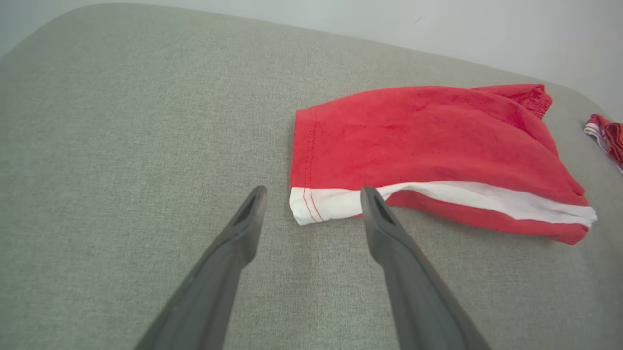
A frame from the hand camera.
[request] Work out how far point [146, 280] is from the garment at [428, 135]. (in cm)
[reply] 23.7
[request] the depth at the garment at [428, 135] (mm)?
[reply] 204
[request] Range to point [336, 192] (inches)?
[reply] 6.9
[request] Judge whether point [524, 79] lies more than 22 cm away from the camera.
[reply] yes
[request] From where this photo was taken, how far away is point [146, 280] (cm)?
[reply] 14.9
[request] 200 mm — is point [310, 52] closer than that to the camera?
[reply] no
